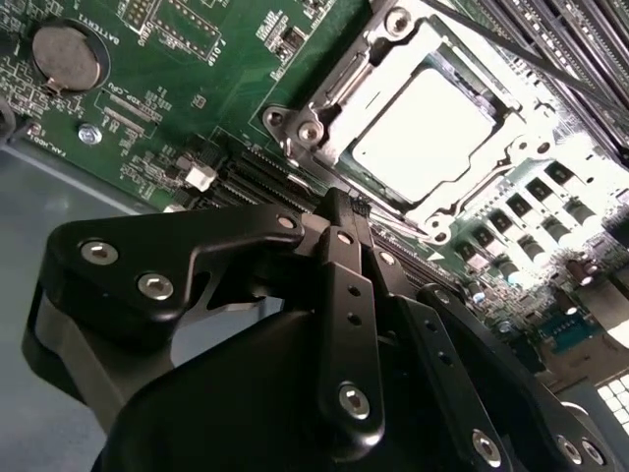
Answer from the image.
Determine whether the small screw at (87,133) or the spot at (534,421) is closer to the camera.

the spot at (534,421)

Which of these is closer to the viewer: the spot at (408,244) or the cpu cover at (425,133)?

the cpu cover at (425,133)

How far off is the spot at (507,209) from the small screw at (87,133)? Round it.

7 in

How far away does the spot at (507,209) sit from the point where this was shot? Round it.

7 in

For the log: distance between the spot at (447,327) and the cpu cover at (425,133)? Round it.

3 in

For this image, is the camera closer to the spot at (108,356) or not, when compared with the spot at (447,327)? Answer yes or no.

yes

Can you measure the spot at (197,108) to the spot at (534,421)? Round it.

5 in

